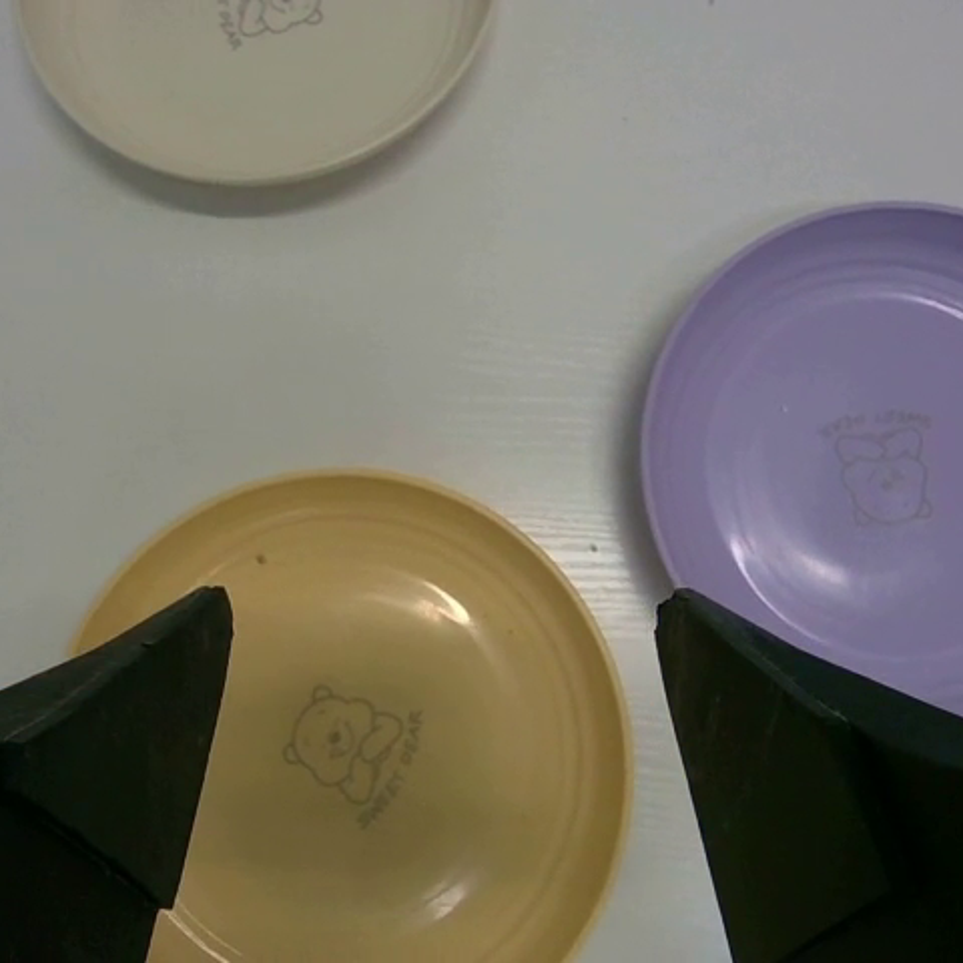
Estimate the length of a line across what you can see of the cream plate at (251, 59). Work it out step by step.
Actual span ~ 15.7 cm
Edge pixels: (51, 92), (446, 92)
Apparent span = 446 - 51 = 395 px
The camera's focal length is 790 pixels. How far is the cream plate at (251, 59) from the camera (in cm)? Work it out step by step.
Depth = focal length * actual span / apparent span = 790 * 15.7 / 395 = 31.4 cm
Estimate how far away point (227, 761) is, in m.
0.28
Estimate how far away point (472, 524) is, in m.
0.28
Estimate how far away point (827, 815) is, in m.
0.08
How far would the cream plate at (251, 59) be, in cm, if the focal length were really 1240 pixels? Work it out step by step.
Depth = focal length * actual span / apparent span = 1240 * 15.7 / 395 = 49.3 cm
